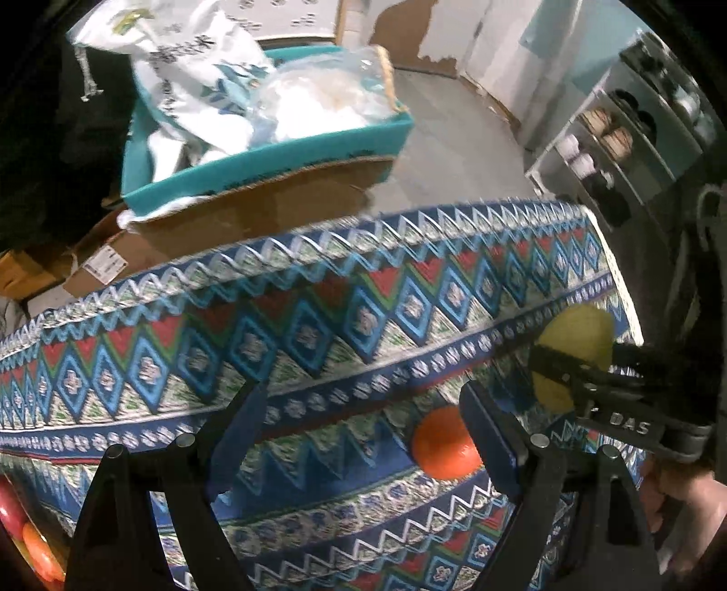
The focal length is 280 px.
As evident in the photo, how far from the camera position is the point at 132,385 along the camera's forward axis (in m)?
0.125

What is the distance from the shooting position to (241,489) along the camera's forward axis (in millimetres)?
131

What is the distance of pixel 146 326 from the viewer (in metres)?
0.135

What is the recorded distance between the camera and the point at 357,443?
159 millimetres

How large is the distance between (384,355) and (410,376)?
0.023 meters

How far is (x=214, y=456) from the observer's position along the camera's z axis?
0.064 meters

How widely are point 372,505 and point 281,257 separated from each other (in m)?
0.168

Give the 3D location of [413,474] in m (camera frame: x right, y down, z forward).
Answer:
(0.034, 0.111, 0.159)

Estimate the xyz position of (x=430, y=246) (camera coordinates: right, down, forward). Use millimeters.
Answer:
(49, -43, 191)

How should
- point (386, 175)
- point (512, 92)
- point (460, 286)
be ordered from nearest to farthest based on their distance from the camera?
point (460, 286) → point (386, 175) → point (512, 92)

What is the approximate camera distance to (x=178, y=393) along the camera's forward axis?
0.449 feet

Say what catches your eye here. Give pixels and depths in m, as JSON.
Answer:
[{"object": "orange", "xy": [443, 443], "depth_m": 0.136}]

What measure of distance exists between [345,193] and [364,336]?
0.259 metres

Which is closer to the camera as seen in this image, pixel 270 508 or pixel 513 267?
pixel 270 508

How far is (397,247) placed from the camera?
0.599 feet

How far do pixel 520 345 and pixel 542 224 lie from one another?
12.7 centimetres

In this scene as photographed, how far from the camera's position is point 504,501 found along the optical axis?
15.9 cm

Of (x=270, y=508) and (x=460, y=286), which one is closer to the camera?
(x=270, y=508)
